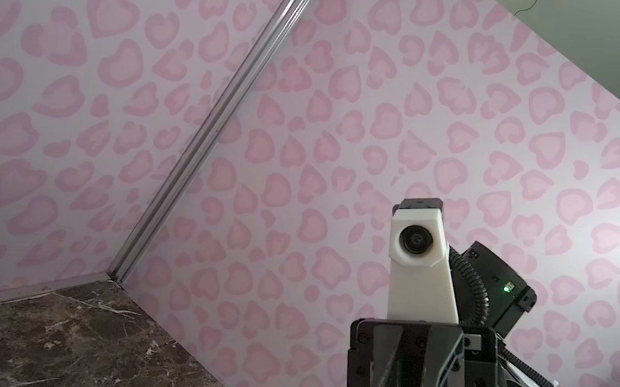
the spot at (473, 27) observed depth = 75.1 centimetres
the spot at (69, 354) camera distance = 62.0 centimetres
farthest of the spot at (519, 278) and the spot at (496, 104) = The spot at (496, 104)
camera proximity the spot at (123, 291) vs the spot at (82, 159) = The spot at (82, 159)
camera-to-spot at (48, 263) distance = 72.6 centimetres
distance from the spot at (48, 263) to the spot at (496, 104) = 90.1 centimetres
